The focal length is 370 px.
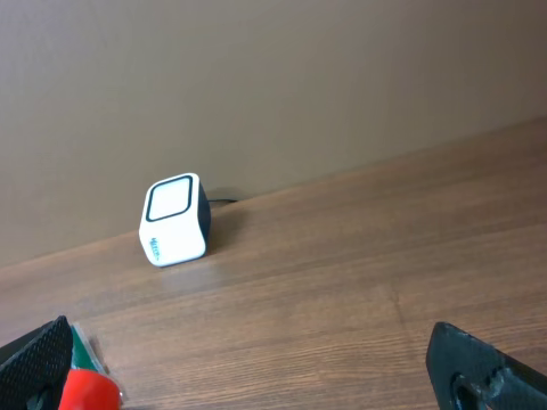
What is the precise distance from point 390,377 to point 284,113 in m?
0.41

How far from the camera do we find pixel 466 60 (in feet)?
1.81

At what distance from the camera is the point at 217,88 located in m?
0.56

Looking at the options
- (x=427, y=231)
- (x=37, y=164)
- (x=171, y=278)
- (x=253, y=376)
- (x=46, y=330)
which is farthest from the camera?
(x=37, y=164)

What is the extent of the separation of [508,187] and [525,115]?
210 millimetres

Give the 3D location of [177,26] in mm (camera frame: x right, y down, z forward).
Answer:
(-138, -255, 518)

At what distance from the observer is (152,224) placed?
1.648 feet

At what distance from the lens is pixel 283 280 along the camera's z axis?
1.369ft

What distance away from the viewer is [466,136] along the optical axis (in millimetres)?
602

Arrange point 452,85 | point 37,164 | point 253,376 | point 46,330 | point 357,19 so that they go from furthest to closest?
point 37,164
point 452,85
point 357,19
point 253,376
point 46,330

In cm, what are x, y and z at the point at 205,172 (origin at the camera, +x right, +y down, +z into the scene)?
(-11.6, -5.5, 62.4)

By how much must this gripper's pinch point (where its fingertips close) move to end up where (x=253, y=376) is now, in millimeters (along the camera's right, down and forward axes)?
(-11, 111, 218)

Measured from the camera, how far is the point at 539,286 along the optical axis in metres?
0.32

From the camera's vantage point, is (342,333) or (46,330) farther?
(342,333)

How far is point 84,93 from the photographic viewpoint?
0.56 metres

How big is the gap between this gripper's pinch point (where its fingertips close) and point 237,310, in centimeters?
31.3

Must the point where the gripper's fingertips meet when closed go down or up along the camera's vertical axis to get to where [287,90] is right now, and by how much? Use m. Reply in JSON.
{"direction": "up", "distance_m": 0.208}

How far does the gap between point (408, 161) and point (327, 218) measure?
18.0cm

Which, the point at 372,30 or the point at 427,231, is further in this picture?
the point at 372,30

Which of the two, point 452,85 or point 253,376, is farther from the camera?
point 452,85

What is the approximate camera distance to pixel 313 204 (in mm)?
556

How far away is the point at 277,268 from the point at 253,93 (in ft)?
0.91

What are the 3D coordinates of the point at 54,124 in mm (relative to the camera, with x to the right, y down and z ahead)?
(-359, -131, 580)

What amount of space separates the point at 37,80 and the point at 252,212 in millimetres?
394

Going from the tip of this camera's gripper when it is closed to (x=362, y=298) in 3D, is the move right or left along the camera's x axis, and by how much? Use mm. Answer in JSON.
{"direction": "right", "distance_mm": 91}

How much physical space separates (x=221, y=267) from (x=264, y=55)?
1.020ft

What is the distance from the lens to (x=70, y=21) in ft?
1.67
